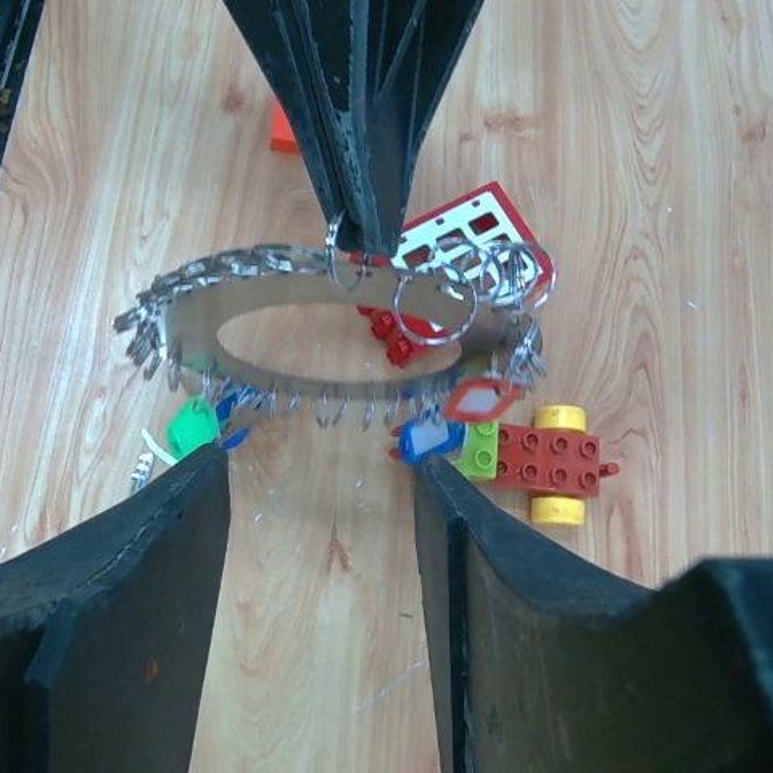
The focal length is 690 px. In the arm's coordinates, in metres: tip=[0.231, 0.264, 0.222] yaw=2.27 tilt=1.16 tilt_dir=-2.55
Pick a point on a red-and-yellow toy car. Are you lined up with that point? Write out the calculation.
Red-and-yellow toy car: at (546, 456)
Where the gripper would land, going straight down: (243, 525)
Gap right in the picture ~ 0.149 m
Gap up in the picture ~ 0.034 m
Picture right, in the arm's axes = (cos(yaw), sin(yaw)) = (cos(2.27), sin(2.27)) = (-0.644, 0.765)
Picture up, in the arm's axes = (-sin(yaw), cos(yaw)) = (-0.765, -0.644)
Move = gap right * picture right + gap up * picture up = 0.149 * (-0.644, 0.765) + 0.034 * (-0.765, -0.644) = (-0.122, 0.092) m
New position = tip + move = (0.231, 0.264) + (-0.122, 0.092) = (0.109, 0.356) m
Distance to move = sqrt((-0.122)**2 + 0.092**2) = 0.153 m
Lined up (within 0.02 m)? 0.153 >= 0.02, so no
